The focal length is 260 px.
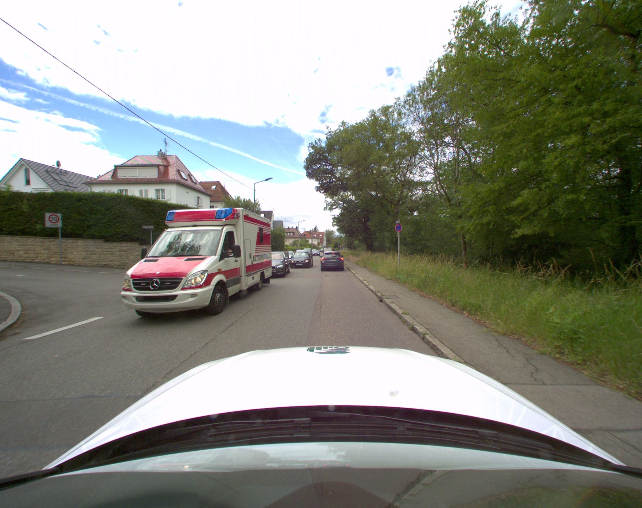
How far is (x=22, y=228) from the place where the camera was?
16.0 m

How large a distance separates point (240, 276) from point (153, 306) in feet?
8.59

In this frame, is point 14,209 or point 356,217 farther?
point 356,217

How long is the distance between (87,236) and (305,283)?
14538 mm

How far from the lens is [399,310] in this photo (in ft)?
20.3

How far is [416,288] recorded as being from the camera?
8.98 meters

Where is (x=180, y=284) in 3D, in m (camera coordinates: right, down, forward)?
(-3.00, 0.64, 5.58)

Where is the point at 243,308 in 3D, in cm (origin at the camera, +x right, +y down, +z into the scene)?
(-207, 141, 694)

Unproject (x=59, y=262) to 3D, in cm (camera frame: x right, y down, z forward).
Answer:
(-1621, 53, 1633)

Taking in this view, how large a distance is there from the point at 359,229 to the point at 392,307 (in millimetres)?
30438

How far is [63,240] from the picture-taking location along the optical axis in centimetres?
1626

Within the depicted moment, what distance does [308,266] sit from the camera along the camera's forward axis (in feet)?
72.2

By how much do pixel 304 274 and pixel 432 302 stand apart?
417 inches

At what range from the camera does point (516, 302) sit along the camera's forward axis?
452 cm

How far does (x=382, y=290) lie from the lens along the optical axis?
888 centimetres

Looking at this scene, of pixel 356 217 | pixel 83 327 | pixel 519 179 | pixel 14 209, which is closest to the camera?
pixel 83 327

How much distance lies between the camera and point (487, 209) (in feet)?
31.3

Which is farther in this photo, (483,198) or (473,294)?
(483,198)

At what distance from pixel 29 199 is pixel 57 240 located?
2.77 metres

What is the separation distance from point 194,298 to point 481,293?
6.24 m

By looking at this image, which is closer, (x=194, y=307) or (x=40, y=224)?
(x=194, y=307)

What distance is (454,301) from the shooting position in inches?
250

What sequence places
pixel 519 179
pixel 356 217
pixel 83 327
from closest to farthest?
pixel 83 327
pixel 519 179
pixel 356 217
